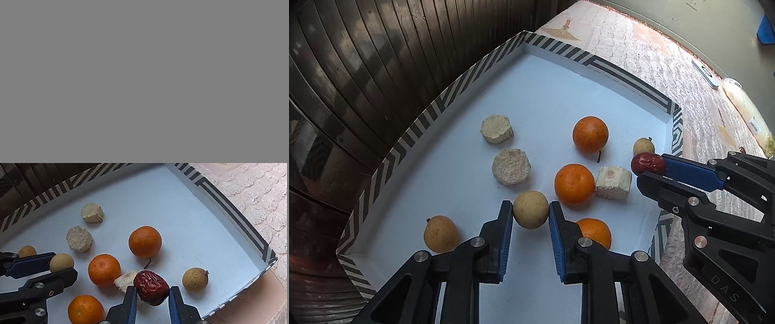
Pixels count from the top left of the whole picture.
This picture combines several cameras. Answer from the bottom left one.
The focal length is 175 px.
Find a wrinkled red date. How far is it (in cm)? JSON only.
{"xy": [152, 287], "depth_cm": 11.6}
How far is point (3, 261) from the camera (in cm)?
11.4
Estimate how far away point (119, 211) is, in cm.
21.7
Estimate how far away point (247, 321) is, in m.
0.144
